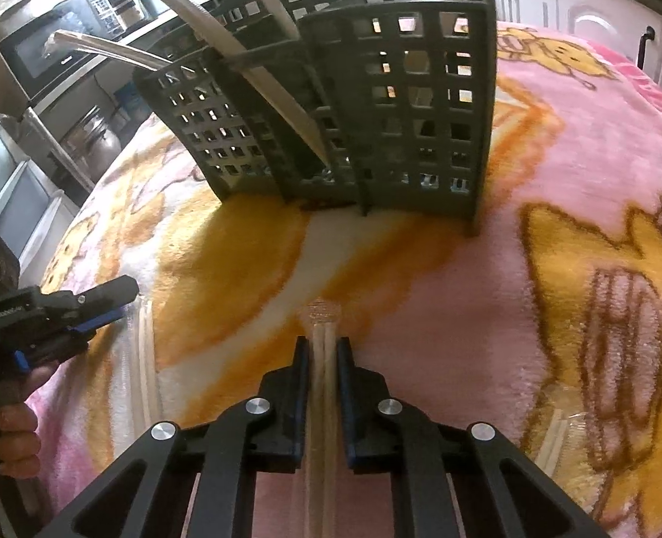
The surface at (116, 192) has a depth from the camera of 29.3 cm.
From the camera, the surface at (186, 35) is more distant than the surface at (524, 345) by 3.1 cm.
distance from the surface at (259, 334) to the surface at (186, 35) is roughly 18.9 cm
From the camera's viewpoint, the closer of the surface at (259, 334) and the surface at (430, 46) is the surface at (430, 46).
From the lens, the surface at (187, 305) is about 16.3 cm away.
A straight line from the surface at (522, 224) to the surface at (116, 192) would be 39.6 cm long.
